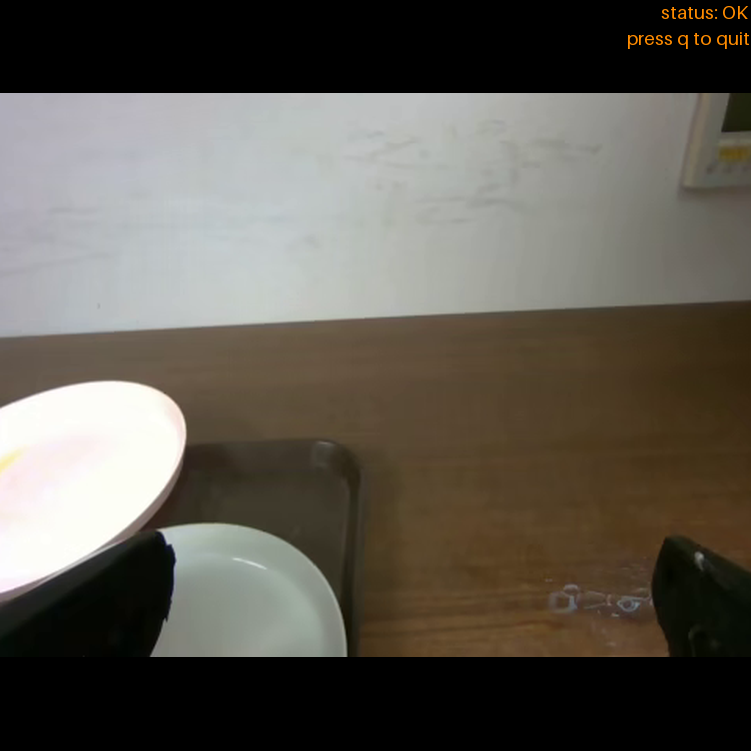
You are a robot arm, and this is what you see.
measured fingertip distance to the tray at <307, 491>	28 cm.
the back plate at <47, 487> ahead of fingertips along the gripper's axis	23 cm.
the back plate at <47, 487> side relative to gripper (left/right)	Left.
